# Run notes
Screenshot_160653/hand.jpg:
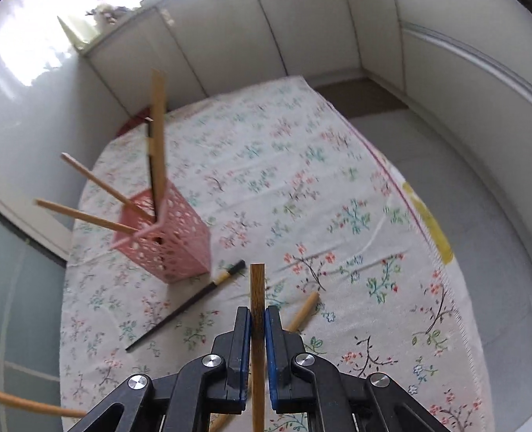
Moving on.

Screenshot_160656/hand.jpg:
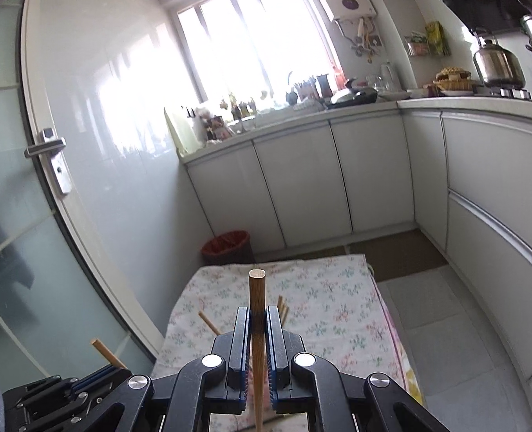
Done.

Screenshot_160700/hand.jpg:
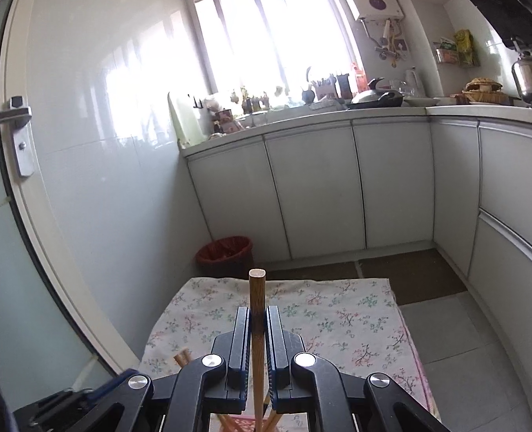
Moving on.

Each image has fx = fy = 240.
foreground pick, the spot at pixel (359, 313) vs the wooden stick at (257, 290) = the wooden stick at (257, 290)
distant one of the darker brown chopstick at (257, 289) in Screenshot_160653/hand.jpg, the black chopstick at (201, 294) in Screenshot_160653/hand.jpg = the black chopstick
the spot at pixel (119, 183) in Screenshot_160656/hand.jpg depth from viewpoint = 737mm
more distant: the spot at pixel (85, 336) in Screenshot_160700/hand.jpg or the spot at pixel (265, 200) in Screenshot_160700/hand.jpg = the spot at pixel (265, 200) in Screenshot_160700/hand.jpg
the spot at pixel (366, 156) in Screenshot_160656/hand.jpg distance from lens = 1142mm
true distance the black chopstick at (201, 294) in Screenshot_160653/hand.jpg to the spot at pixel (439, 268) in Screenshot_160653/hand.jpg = 255mm
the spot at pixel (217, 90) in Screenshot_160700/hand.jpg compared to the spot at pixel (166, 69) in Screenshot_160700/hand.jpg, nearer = the spot at pixel (166, 69) in Screenshot_160700/hand.jpg
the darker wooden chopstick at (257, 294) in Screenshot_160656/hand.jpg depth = 108mm
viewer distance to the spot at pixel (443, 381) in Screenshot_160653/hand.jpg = 125mm
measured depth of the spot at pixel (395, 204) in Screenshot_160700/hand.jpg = 1054mm
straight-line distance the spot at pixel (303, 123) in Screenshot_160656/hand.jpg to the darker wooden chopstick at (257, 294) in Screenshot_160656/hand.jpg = 1145mm
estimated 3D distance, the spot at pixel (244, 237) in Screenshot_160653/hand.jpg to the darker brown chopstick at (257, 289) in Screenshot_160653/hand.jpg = 180mm
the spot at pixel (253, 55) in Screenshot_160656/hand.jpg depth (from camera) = 1549mm
